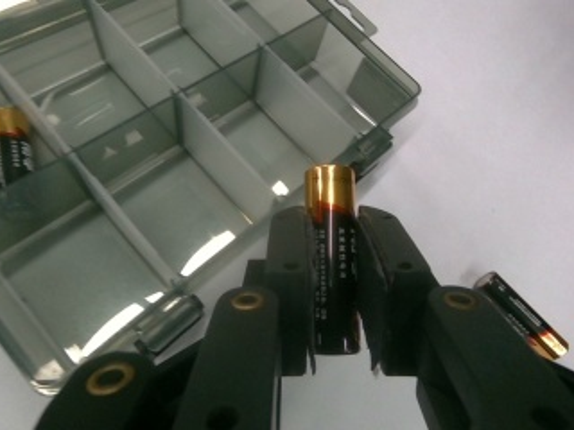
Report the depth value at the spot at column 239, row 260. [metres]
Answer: Roughly 0.181 m.
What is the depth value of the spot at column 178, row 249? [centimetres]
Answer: I'd say 17.7 cm.
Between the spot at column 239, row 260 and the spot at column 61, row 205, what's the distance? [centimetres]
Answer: The distance is about 7.8 cm.
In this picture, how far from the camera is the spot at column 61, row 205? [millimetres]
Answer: 162 mm.
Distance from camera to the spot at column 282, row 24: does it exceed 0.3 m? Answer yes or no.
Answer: No
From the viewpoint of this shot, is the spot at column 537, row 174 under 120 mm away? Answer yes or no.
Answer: No
